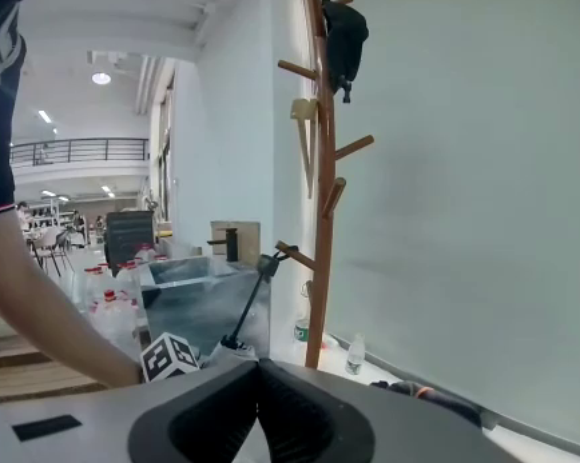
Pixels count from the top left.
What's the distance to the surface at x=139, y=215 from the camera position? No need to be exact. 1.68 m
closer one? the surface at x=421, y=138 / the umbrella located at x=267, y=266 the umbrella located at x=267, y=266
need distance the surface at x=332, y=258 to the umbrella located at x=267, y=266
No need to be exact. 0.59 m
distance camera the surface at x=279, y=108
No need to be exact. 0.83 m
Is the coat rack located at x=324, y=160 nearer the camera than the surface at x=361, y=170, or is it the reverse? the coat rack located at x=324, y=160
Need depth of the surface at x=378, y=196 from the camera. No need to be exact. 0.72 m
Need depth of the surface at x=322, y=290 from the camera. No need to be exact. 0.39 m
